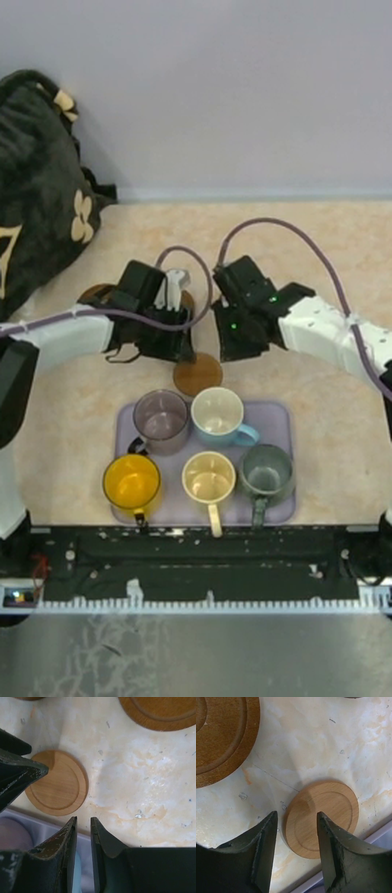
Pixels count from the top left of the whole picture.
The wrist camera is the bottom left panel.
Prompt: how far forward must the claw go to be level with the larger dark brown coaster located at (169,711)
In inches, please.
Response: Roughly 3.3 in ahead of the tips.

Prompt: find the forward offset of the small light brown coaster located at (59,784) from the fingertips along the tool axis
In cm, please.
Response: That'd be 6.6 cm.

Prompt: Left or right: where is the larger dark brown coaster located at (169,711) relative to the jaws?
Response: Pretty sure it's right.

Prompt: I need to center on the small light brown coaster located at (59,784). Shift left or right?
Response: Pretty sure it's left.

